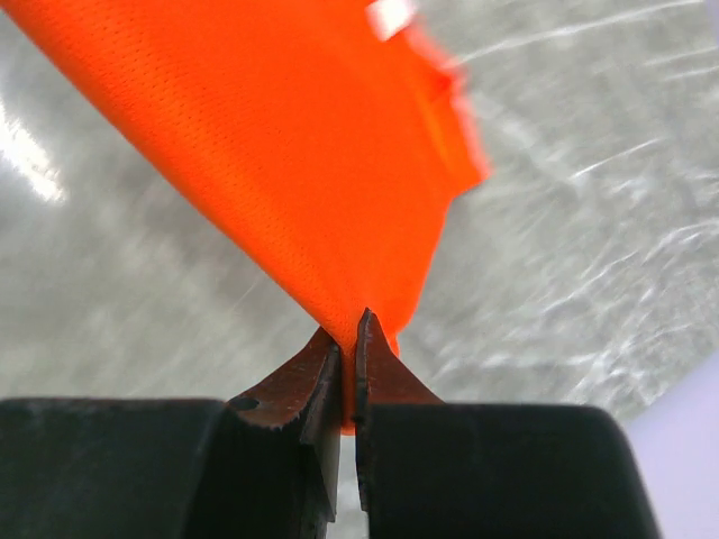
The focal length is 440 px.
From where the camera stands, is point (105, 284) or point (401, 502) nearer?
point (401, 502)

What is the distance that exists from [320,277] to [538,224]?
303 mm

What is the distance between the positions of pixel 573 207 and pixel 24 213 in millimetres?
415

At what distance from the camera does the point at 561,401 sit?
16.42 inches

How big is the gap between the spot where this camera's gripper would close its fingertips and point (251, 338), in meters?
0.20

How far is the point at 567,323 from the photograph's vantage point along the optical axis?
0.41 meters

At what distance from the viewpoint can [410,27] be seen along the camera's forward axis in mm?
325

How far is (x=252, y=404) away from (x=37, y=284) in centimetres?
28.3

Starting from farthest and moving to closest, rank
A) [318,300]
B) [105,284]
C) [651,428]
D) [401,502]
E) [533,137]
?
[651,428] > [533,137] > [105,284] > [318,300] > [401,502]

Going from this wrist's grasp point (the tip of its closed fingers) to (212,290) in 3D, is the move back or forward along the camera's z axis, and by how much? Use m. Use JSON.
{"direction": "forward", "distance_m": 0.163}

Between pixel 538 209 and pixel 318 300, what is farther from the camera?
pixel 538 209

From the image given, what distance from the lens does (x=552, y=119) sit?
372 mm

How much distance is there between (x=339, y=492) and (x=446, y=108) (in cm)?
30.4

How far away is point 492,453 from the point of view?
31 millimetres

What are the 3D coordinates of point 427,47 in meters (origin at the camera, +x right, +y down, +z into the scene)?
(0.045, -0.166, 0.332)

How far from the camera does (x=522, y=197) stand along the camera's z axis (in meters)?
0.37

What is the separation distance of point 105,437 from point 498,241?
0.37m

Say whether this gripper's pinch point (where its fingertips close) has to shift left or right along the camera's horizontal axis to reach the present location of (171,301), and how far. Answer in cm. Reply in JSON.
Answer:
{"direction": "left", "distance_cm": 13.1}

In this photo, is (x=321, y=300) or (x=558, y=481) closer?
(x=558, y=481)

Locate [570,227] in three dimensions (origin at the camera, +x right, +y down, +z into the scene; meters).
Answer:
(0.180, -0.036, 0.392)

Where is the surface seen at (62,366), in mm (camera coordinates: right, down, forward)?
(-204, 66, 291)

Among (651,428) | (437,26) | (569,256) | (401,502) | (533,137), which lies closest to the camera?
(401,502)

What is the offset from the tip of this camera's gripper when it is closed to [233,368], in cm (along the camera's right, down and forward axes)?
(-9.4, 5.6, 17.5)

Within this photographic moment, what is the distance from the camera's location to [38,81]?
0.27 metres

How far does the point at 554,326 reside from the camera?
0.40 meters

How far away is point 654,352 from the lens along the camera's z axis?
17.47 inches

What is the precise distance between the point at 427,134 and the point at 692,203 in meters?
0.30
